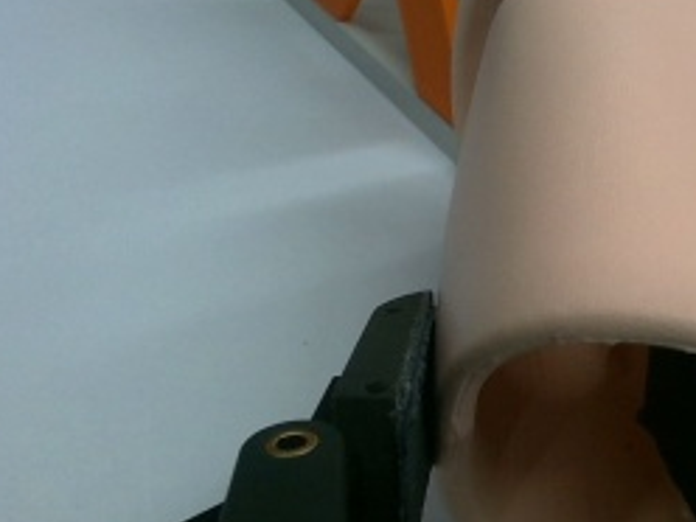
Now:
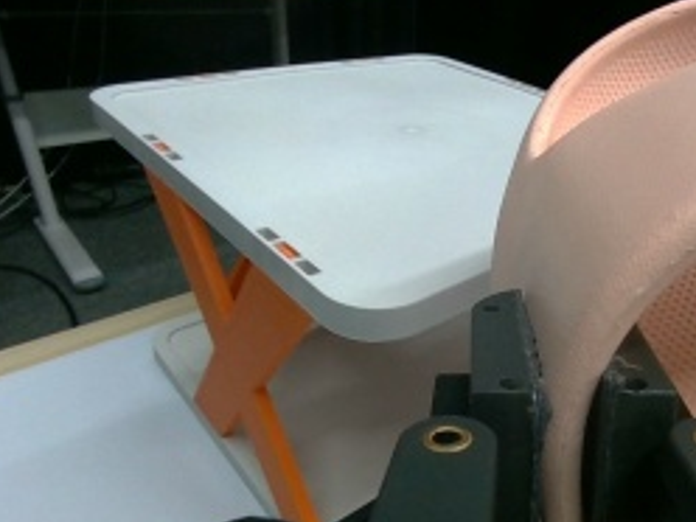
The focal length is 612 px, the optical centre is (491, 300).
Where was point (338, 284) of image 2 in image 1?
out of view
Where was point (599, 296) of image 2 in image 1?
moved
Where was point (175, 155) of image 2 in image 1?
out of view
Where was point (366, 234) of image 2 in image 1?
out of view
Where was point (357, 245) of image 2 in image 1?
out of view
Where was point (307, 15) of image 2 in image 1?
out of view
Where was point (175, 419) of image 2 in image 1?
[277, 13]
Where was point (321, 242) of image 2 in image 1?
out of view
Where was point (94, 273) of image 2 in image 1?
hidden
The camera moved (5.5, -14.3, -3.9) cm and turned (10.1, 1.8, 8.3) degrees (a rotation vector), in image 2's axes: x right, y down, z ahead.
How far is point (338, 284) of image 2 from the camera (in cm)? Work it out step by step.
Match in image 1: out of view, so can't triangulate
Depth by eye ≈ 19.0 cm
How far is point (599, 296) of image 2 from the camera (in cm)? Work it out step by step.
Match in image 1: it moved, so can't triangulate
Depth by eye ≈ 7.5 cm
